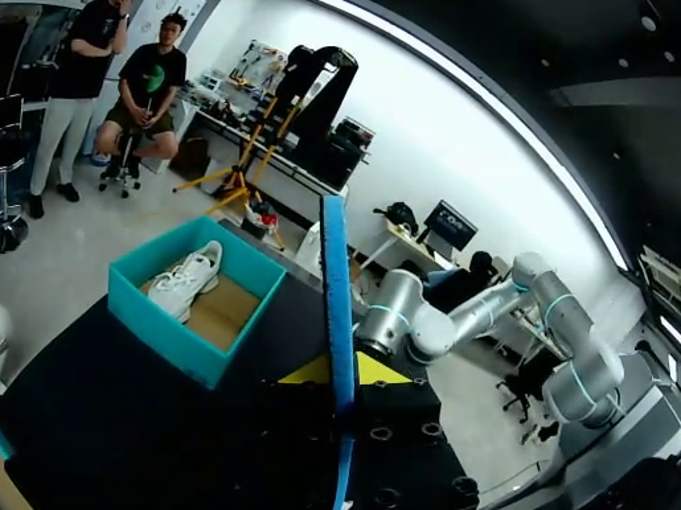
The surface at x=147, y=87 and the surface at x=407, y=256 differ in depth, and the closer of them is the surface at x=147, y=87.
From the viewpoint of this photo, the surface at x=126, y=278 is 0.47 meters away.
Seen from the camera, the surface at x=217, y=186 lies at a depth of 2.76 meters.
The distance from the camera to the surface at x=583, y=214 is 2.77 meters.
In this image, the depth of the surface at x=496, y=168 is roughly 2.77 meters.
